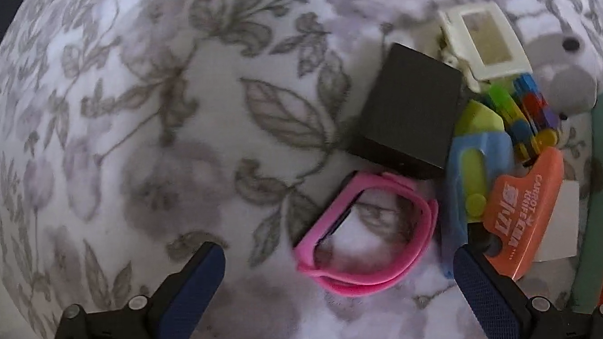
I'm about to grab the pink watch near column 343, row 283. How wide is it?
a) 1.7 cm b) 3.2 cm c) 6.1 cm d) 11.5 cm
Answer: c) 6.1 cm
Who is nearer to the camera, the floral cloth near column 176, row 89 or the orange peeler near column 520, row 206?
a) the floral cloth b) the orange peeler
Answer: b) the orange peeler
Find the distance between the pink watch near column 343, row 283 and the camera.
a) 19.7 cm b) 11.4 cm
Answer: b) 11.4 cm
